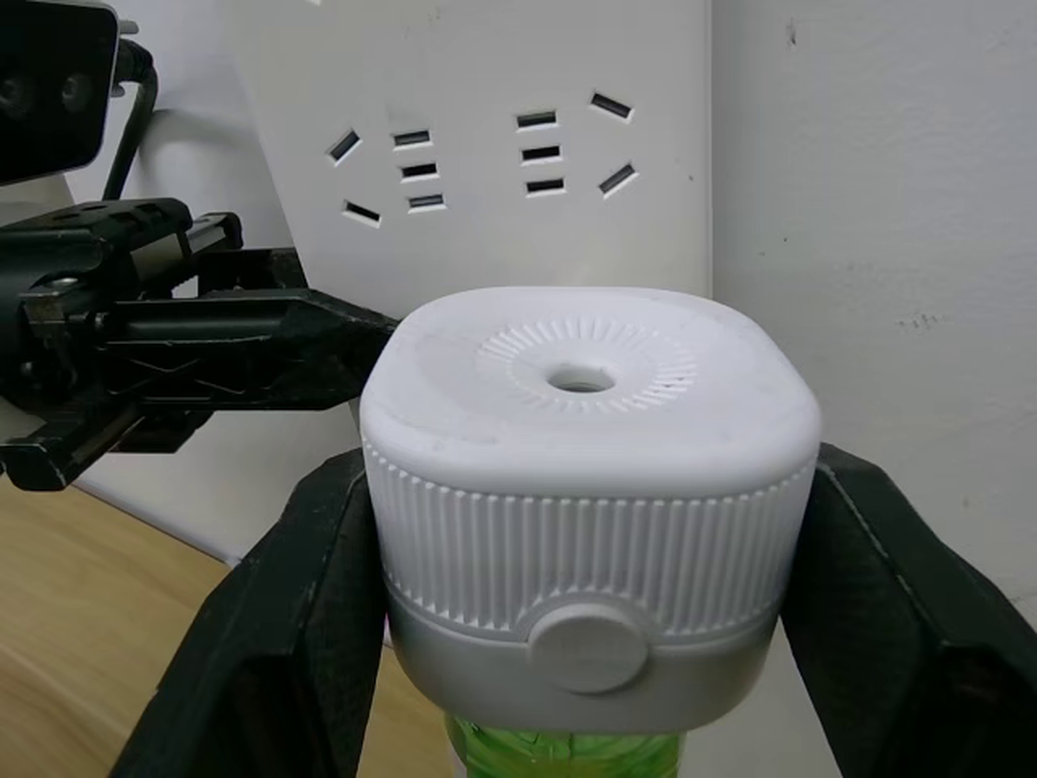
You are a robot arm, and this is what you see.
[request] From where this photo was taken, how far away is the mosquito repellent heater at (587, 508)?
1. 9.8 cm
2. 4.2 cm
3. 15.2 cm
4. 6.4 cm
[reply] 4
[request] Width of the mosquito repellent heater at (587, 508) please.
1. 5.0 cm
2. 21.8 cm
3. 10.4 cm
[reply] 1
